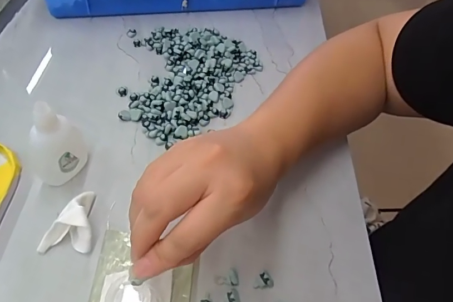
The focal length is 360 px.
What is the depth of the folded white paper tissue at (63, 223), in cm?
27.7
